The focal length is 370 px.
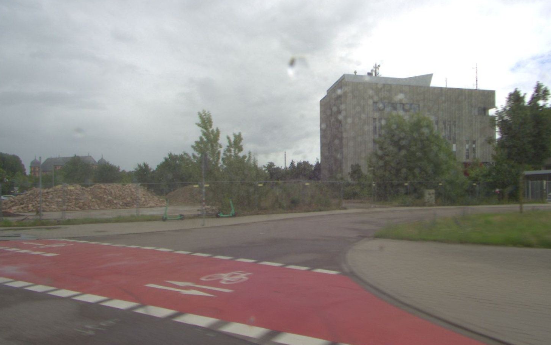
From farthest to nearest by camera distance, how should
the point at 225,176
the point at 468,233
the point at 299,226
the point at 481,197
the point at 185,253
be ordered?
the point at 481,197, the point at 225,176, the point at 299,226, the point at 468,233, the point at 185,253

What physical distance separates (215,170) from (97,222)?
7266 mm

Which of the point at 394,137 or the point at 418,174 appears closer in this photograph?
the point at 418,174

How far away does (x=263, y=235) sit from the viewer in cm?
1235

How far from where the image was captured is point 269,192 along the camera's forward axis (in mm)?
27472

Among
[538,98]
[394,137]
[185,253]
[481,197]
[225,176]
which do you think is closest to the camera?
[185,253]

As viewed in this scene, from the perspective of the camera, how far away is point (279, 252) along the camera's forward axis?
915 centimetres

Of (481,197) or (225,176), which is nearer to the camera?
(225,176)

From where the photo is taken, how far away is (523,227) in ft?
37.0

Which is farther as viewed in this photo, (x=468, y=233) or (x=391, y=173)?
(x=391, y=173)

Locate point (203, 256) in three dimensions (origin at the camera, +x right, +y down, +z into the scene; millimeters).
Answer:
(-1640, 1869, 8641)

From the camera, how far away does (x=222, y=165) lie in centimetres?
2444

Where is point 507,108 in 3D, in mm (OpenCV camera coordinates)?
(12402, -3296, 18979)

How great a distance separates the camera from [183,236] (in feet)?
41.0

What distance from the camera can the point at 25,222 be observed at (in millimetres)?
19121

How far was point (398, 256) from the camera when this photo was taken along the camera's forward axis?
8.27 metres

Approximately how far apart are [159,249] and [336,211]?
16.6m

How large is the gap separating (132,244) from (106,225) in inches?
295

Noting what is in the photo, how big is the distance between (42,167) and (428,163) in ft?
94.0

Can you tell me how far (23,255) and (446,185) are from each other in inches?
1172

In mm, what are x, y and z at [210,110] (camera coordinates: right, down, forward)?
(-4053, -3710, 24013)

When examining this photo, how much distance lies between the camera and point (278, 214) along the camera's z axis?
22.4m

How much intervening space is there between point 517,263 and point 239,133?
20.5 meters
